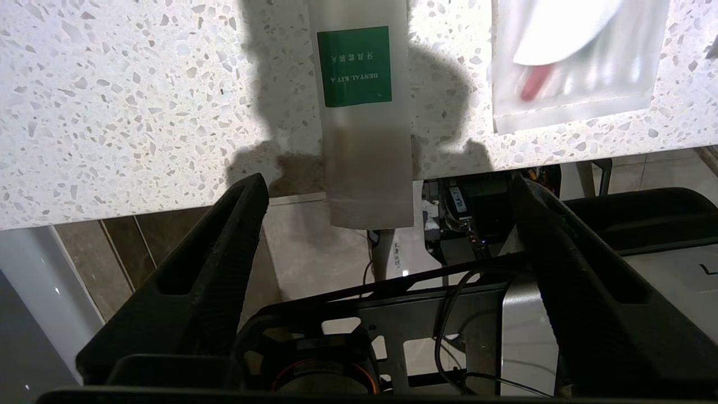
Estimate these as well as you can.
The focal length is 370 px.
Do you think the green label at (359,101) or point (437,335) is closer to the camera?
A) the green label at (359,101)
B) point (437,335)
A

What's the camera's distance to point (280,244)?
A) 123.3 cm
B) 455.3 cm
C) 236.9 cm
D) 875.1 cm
A

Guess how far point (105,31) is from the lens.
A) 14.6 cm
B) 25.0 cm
A

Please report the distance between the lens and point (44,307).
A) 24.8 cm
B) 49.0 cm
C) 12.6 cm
B

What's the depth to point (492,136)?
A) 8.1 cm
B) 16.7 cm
B

